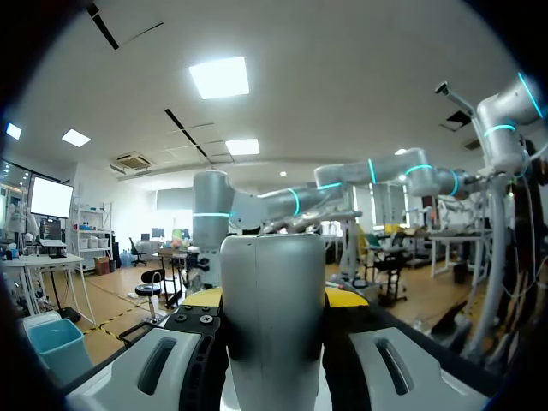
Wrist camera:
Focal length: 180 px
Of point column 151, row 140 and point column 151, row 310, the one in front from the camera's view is point column 151, row 310.
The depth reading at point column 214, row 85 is 1.55 meters.
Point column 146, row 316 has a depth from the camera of 1.47 meters.
